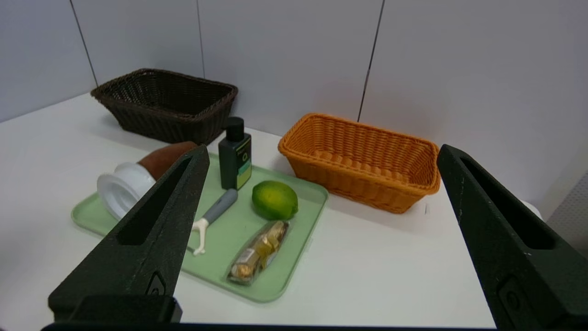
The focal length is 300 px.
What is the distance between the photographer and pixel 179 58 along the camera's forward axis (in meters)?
0.755

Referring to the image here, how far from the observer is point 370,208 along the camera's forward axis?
22.37 inches

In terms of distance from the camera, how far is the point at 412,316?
1.284 ft

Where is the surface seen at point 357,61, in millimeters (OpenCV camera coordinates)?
(123, -216, 594)

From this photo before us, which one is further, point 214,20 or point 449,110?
point 214,20

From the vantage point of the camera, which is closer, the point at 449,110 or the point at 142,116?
the point at 449,110

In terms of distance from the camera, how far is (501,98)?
53.8 cm

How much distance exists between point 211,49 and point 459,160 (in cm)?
71.0

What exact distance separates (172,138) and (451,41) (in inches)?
23.18

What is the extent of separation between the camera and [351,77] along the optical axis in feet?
2.026

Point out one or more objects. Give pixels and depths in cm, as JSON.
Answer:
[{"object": "tray", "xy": [276, 276], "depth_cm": 42.4}]

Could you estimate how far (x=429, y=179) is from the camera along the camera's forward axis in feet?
1.751

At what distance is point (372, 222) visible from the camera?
1.763 ft

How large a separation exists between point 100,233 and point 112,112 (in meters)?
0.334

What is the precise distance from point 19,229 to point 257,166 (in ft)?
1.291

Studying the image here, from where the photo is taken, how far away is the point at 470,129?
0.590m

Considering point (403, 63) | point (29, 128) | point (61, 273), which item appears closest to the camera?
point (61, 273)

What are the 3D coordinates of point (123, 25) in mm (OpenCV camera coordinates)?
(-442, -369, 761)
